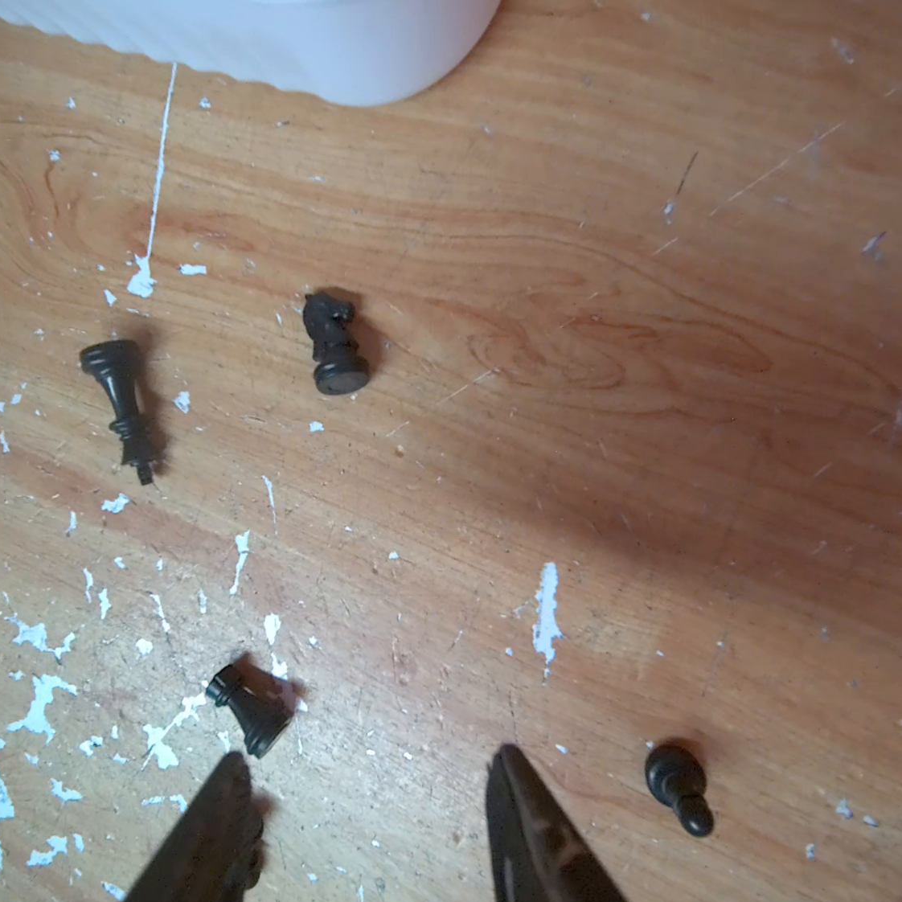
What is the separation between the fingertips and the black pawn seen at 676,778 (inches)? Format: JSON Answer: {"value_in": 4.2}
